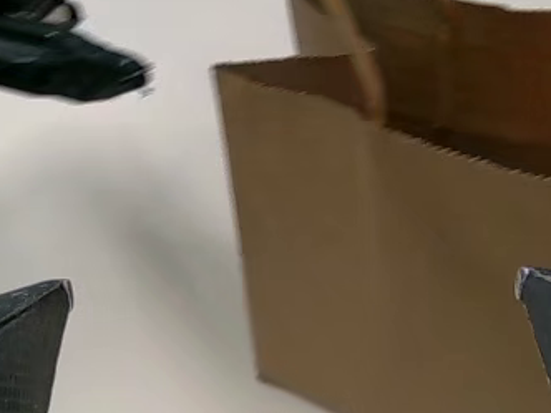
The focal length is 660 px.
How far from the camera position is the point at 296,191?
0.220m

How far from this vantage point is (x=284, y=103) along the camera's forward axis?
20.1 cm

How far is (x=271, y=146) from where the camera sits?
0.703 feet

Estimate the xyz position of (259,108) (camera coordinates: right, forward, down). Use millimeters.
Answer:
(-5, 208, -31)

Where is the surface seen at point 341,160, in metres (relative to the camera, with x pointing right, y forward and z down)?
(0.020, 0.202, -0.014)

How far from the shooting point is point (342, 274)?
0.232 m

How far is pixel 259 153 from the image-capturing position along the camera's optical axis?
21.9 cm

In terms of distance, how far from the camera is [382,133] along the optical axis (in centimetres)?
18.7

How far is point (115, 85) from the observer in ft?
0.724

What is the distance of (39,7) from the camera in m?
0.264

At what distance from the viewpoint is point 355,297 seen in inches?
9.24

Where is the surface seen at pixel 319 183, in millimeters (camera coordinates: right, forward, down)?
(14, 213, -7)

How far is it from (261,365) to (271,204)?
10.3 centimetres

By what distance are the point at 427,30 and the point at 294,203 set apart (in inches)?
3.36

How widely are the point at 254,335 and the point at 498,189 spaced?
145 millimetres

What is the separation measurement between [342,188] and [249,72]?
1.86 inches
